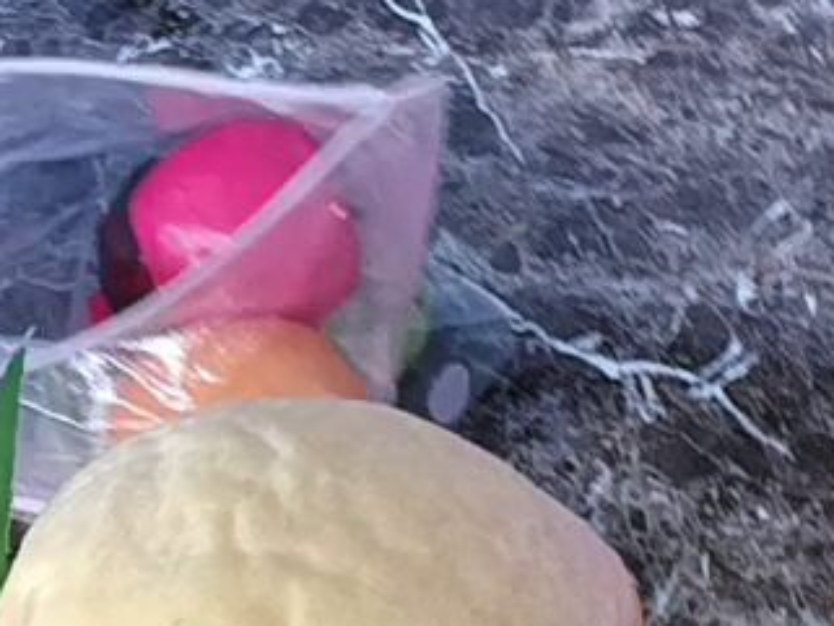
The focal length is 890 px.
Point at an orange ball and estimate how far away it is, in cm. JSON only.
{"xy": [188, 370], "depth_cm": 25.9}
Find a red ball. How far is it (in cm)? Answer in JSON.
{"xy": [183, 211], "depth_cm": 27.8}
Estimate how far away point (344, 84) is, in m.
0.513
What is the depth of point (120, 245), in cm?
29.9
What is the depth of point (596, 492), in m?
0.349
